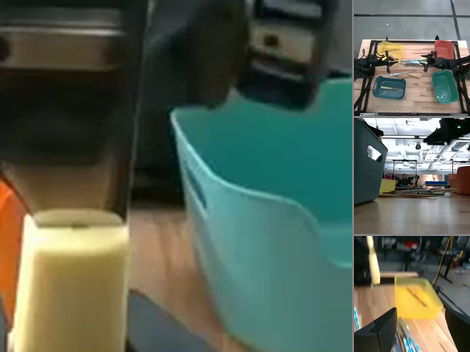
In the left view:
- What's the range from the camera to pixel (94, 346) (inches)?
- ~3.4 inches
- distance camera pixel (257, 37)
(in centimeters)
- ~32.9 centimeters
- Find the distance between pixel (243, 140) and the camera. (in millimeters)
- ~607 millimeters
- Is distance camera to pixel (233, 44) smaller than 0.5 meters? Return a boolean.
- true
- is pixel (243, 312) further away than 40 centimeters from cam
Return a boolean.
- true
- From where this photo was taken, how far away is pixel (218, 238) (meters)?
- ~0.486 meters
